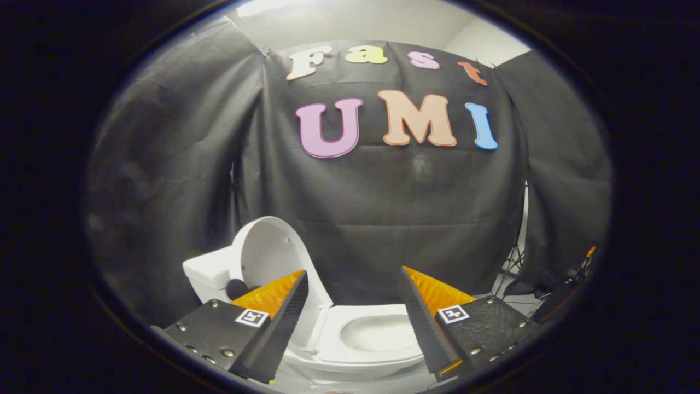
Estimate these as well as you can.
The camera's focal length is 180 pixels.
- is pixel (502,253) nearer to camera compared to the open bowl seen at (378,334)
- No
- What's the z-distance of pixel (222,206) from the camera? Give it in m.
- ~0.625 metres
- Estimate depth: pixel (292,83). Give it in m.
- ~0.718 metres
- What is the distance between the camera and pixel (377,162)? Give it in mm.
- ~726 millimetres
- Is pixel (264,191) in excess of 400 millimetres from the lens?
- Yes
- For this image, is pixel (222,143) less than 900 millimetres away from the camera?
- Yes
